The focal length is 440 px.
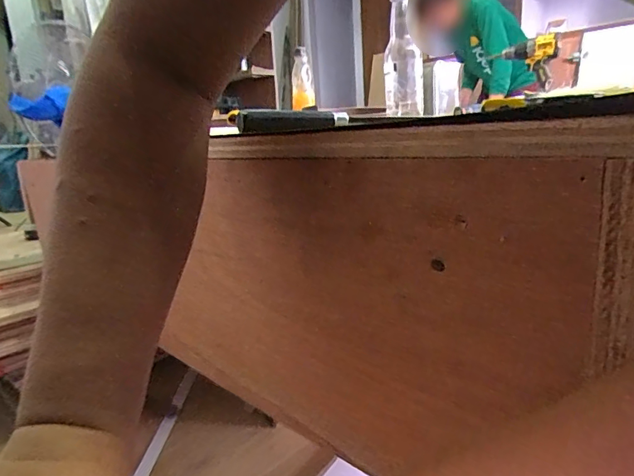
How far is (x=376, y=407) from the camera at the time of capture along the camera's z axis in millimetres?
307

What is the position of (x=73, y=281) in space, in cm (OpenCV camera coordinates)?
(-12.8, 2.3, 23.1)

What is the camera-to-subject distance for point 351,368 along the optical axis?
0.318 meters

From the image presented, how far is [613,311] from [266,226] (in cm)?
23.7

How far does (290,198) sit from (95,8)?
71.58 inches

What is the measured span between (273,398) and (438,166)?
0.876 ft

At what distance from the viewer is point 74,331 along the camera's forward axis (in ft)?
0.735

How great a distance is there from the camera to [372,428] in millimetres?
316

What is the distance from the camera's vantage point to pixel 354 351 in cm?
31.3

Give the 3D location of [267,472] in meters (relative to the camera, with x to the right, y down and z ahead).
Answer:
(-0.092, 0.436, 0.819)

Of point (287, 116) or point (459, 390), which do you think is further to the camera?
point (287, 116)

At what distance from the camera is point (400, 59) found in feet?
2.158

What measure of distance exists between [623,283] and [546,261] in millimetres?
31

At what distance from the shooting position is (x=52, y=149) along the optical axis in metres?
1.122

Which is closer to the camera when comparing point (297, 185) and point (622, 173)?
point (622, 173)

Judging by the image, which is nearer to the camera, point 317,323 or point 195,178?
point 195,178

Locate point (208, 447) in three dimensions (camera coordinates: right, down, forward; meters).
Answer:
(-0.217, 0.419, 0.882)

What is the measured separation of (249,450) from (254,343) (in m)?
0.590

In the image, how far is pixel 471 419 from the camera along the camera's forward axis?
253 millimetres

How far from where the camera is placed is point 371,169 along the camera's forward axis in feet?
0.884

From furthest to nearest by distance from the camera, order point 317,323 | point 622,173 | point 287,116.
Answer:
point 287,116, point 317,323, point 622,173

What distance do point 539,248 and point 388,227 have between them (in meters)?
0.086

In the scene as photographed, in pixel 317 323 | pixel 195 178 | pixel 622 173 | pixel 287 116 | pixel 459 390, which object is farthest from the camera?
pixel 287 116
